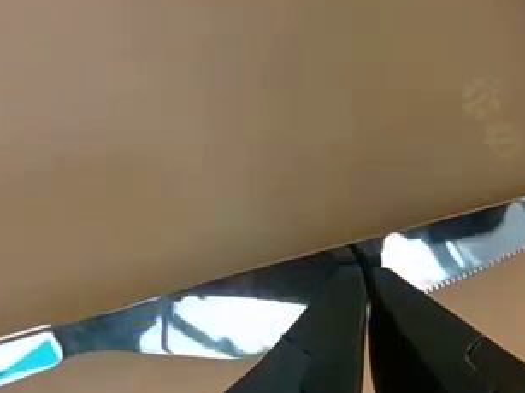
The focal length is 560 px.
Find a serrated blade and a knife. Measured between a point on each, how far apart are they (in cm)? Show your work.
Serrated blade: pixel (436, 253), depth: about 11.2 cm
Knife: pixel (224, 318), depth: about 10.7 cm
Offset in the image plane: about 4.3 cm
Depth offset = 11.2 - 10.7 = 0.5 cm
Straight-line distance = sqrt(offset in the image plane^2 + depth offset^2) = sqrt(4.3^2 + 0.5^2) = 4.3 cm
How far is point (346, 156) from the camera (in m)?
0.10
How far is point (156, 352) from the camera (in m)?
0.11
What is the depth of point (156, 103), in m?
0.10
